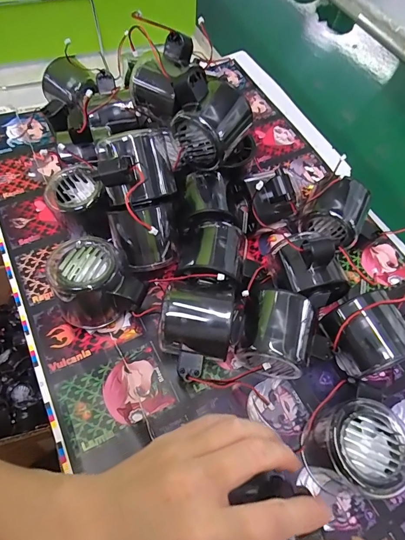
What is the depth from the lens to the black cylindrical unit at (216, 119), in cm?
30.7
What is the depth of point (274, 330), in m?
0.249
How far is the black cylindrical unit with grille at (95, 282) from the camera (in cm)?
28.2
